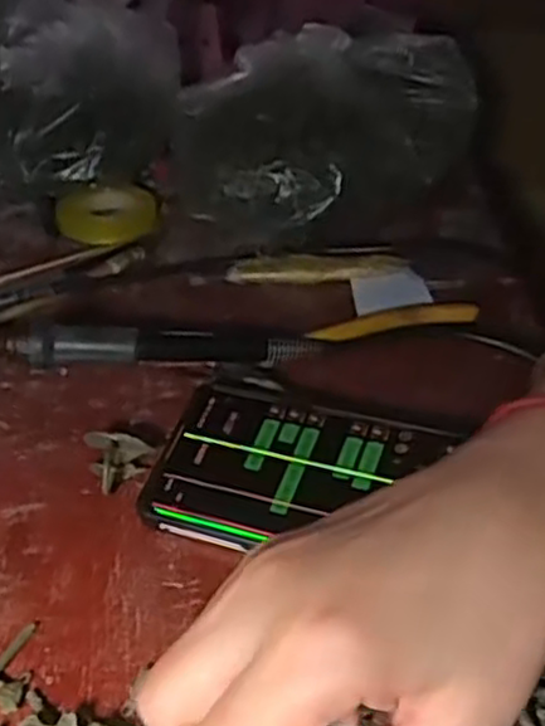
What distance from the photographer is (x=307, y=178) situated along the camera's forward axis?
0.498 metres

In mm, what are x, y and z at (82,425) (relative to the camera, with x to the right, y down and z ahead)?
(-89, 31, 394)

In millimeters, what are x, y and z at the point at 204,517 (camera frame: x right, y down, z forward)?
(-27, 62, 331)

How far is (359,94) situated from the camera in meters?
0.531

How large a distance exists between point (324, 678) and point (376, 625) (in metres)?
0.017

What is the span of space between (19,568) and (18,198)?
322mm

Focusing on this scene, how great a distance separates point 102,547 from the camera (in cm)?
33.2

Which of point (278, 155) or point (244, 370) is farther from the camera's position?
point (278, 155)

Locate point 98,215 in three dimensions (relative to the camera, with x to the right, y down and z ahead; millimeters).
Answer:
(-110, -88, 552)

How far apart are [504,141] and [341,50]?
0.265 metres

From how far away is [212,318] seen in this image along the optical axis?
0.469 metres

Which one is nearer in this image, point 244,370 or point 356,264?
point 244,370

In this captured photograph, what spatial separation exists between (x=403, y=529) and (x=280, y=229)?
32.1 centimetres

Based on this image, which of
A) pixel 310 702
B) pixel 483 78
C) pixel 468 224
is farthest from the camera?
pixel 483 78

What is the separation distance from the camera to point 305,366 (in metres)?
0.413

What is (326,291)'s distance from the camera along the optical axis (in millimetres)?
485

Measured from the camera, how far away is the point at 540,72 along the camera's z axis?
713 millimetres

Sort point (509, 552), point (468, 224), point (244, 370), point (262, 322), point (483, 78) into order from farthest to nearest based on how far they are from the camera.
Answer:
1. point (483, 78)
2. point (468, 224)
3. point (262, 322)
4. point (244, 370)
5. point (509, 552)

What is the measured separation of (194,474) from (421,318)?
164 millimetres

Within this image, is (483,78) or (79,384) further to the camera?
(483,78)

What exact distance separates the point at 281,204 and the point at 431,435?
0.651ft

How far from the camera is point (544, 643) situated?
205 mm

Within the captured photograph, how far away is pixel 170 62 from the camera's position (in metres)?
0.595
